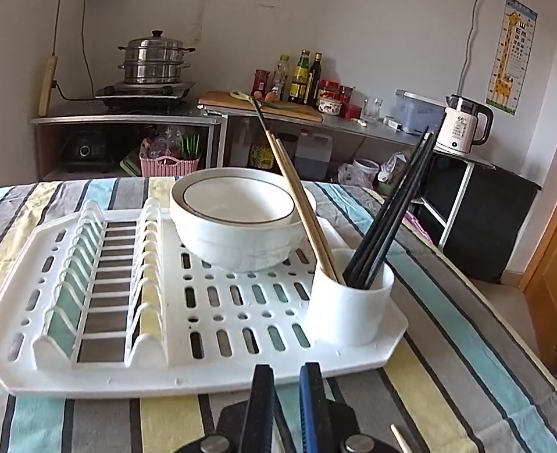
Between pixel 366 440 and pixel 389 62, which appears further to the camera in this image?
pixel 389 62

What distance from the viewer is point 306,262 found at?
1.370 feet

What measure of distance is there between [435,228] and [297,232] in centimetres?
143.1

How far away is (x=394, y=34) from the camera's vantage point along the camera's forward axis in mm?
1484

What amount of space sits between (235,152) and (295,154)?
0.886 feet

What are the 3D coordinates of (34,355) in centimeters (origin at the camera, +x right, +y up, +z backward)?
(-18.0, -8.6, -20.5)

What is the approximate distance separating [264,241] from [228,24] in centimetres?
148.1

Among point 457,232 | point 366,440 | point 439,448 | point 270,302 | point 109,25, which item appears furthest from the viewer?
point 457,232

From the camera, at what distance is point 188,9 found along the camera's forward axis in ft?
4.564

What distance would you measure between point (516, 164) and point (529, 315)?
35.63 inches

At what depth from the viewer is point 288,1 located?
1.411 m

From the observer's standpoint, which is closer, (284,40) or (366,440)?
(366,440)

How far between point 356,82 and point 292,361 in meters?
1.582

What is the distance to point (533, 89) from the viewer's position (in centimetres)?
158.6

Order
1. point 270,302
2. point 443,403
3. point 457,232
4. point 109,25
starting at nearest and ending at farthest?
point 443,403 < point 270,302 < point 109,25 < point 457,232

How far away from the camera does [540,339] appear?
1.424 metres

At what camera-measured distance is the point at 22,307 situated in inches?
10.39

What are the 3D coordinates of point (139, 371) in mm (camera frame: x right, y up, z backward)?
(-104, -104, -235)

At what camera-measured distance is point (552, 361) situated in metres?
1.224

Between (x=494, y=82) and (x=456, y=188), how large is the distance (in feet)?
2.351

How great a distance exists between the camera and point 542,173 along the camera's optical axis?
64.66 inches

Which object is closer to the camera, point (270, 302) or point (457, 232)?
point (270, 302)

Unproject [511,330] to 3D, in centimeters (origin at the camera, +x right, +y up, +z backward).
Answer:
(29.5, -12.0, -36.8)
